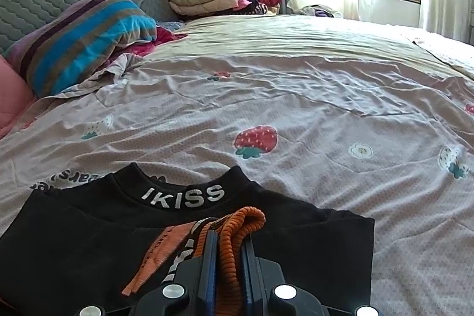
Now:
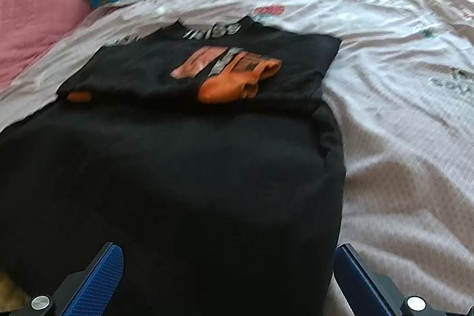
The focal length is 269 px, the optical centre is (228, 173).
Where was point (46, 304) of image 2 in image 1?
on the gripper
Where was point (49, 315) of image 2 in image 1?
on the gripper
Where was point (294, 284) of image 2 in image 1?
out of view
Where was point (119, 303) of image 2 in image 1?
out of view
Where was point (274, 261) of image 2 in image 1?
out of view
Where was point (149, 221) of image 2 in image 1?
out of view
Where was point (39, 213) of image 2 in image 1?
out of view
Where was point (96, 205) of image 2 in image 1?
out of view
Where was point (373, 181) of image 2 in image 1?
out of view
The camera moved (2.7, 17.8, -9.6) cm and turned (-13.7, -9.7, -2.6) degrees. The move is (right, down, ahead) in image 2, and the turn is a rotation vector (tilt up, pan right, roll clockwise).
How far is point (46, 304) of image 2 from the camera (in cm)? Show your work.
In image 1: it moves with the camera, so can't triangulate
Depth by eye: about 6.2 cm
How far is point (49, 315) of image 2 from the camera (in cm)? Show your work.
In image 1: it moves with the camera, so can't triangulate
Depth by eye: about 6.0 cm
